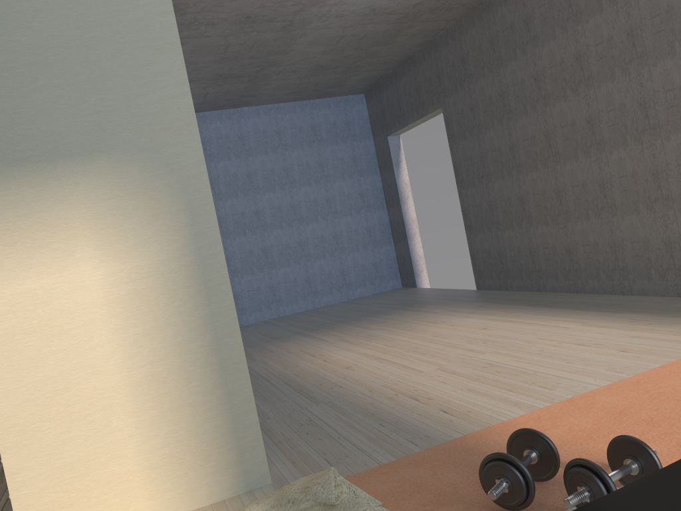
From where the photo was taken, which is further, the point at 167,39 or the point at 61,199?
the point at 167,39

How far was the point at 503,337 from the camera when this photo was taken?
401cm

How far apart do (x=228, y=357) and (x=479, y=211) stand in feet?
14.7

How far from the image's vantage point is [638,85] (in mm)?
4137

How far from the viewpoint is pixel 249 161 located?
7665 millimetres

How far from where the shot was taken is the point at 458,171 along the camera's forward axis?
6445 mm

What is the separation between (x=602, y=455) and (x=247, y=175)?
247 inches

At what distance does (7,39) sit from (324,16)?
135 inches

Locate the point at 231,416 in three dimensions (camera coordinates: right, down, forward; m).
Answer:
(-0.42, 0.62, 2.28)

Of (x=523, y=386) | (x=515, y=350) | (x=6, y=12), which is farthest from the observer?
(x=515, y=350)

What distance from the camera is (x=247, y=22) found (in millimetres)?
4869

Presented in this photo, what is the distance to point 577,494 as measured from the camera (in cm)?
159

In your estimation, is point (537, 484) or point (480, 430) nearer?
point (537, 484)

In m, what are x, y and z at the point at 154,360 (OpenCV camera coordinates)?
(-0.69, 0.39, 2.19)

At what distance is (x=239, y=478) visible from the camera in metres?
2.28

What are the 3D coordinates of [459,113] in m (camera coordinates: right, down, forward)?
(1.25, -1.50, 6.22)

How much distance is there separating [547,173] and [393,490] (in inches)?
151

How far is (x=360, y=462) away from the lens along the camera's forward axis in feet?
7.73

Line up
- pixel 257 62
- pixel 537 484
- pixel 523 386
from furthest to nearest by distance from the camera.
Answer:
pixel 257 62, pixel 523 386, pixel 537 484

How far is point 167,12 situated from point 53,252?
99 centimetres

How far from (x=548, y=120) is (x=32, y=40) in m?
4.12

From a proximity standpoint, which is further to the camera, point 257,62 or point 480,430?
point 257,62

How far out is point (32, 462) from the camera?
2040mm
